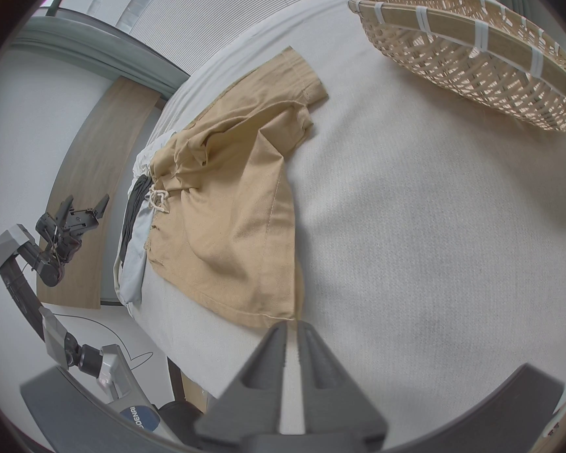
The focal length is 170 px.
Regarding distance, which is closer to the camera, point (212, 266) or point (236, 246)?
point (236, 246)

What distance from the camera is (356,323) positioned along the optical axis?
0.104m

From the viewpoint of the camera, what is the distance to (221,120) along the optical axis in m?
0.231

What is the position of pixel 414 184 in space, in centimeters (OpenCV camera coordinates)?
(9.1, -3.0, 9.8)

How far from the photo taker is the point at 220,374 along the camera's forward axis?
0.165m

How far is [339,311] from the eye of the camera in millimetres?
112

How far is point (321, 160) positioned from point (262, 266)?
105 mm

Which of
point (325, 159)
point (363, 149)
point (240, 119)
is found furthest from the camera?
point (240, 119)

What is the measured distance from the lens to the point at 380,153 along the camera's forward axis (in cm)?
11.6

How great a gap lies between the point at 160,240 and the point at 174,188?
0.125 m

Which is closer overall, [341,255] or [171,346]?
[341,255]

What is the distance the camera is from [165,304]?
0.900 feet

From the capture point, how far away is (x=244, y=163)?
0.683ft

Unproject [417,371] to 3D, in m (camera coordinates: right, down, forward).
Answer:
(0.090, 0.097, 0.070)

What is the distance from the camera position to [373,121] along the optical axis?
0.123 metres

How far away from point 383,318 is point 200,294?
0.210 m

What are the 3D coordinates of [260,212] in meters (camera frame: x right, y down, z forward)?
(-0.017, -0.010, 0.128)

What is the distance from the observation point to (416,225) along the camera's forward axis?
9.4cm

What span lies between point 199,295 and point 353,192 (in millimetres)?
220

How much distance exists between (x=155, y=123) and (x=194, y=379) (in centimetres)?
153.9

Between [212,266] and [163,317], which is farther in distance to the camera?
[163,317]

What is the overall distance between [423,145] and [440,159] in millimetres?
16

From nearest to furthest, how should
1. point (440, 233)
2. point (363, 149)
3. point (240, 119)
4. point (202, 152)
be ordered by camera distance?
point (440, 233) < point (363, 149) < point (240, 119) < point (202, 152)
